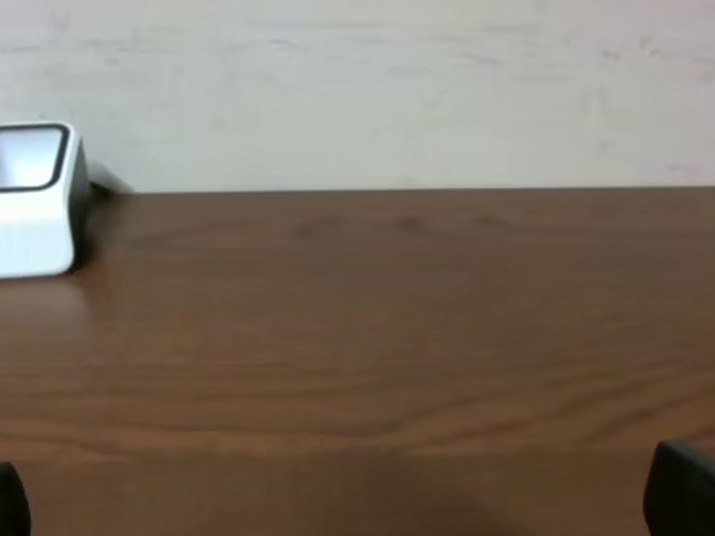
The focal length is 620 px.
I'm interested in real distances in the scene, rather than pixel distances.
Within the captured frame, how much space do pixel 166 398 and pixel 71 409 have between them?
5.3 cm

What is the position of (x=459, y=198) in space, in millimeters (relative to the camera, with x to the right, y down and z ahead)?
(97, -67, 605)

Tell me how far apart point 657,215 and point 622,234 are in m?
0.063

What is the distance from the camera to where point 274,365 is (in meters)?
0.377

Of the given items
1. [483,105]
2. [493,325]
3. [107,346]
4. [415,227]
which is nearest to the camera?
[107,346]

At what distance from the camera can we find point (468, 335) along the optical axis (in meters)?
0.409

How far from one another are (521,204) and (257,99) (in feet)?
0.878

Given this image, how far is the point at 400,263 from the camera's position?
0.492 meters

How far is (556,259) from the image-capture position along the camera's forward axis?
50.5cm

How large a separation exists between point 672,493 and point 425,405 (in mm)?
263

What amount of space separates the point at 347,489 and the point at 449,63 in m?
0.410

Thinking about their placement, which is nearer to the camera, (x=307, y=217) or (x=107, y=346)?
(x=107, y=346)

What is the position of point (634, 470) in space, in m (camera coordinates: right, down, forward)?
(0.138, 0.102, 0.313)

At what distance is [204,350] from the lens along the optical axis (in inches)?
15.31

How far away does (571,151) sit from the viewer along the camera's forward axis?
0.621 m

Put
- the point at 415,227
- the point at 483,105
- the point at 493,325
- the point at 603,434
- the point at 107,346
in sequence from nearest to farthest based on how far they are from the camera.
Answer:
the point at 603,434 < the point at 107,346 < the point at 493,325 < the point at 415,227 < the point at 483,105

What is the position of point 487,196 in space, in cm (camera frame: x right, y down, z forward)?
(12.6, -6.9, 61.1)

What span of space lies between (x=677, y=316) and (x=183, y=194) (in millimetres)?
440

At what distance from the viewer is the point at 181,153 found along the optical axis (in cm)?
59.0

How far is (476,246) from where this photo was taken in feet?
1.711

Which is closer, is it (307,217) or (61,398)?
(61,398)

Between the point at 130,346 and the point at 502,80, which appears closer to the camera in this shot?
the point at 130,346

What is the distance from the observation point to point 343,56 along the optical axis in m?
0.559
